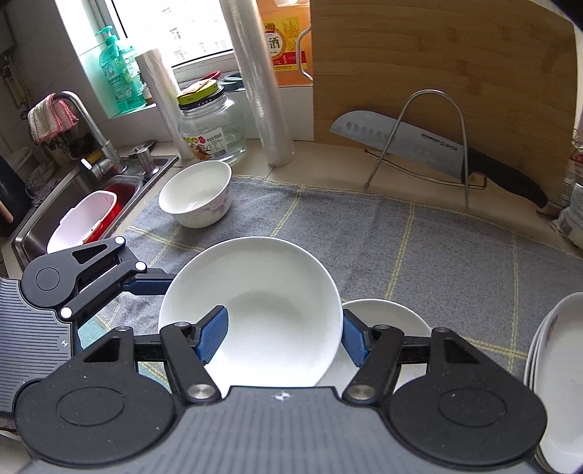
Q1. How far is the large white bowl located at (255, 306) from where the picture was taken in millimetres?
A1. 165 mm.

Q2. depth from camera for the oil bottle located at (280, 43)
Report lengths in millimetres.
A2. 325 mm.

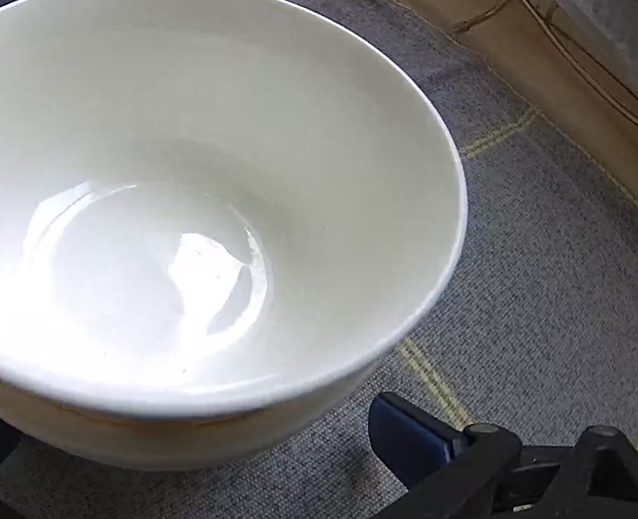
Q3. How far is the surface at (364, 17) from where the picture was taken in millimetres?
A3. 281 mm.

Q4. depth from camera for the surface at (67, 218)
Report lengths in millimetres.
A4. 118 mm.

